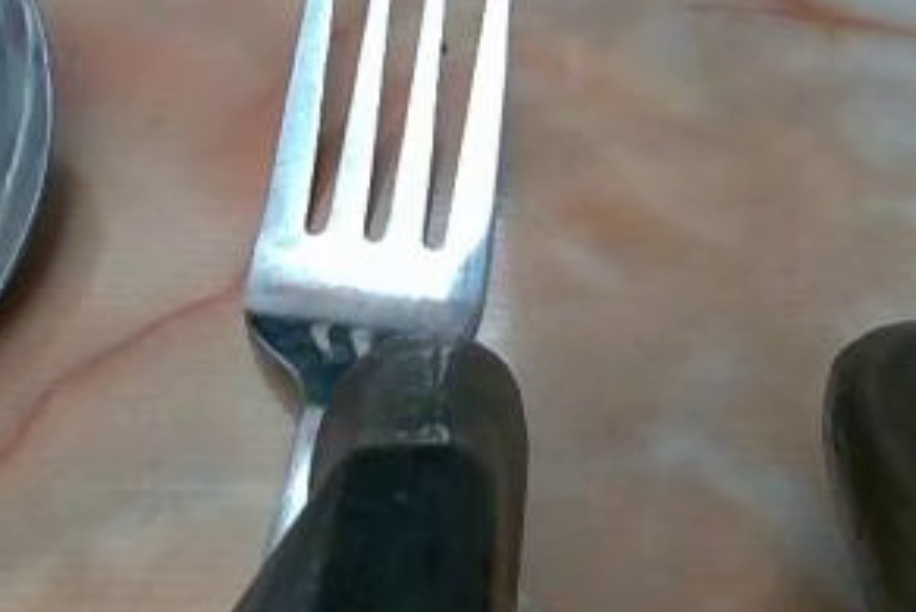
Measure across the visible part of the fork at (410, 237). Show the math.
Real span ~ 2.3 cm
Opposite edges: (264, 213), (490, 251)
Span in pixels = sqrt((490 - 264)**2 + (251 - 213)**2) = 229 px
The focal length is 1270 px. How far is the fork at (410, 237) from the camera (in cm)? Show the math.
Distance from the camera = focal length * real span / span in pixels = 1270 * 2.3 / 229 = 12.8 cm
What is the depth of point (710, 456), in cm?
11.7
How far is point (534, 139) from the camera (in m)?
0.139
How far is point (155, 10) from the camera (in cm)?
14.8
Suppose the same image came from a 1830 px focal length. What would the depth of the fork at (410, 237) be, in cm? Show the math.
Distance from the camera = focal length * real span / span in pixels = 1830 * 2.3 / 229 = 18.4 cm
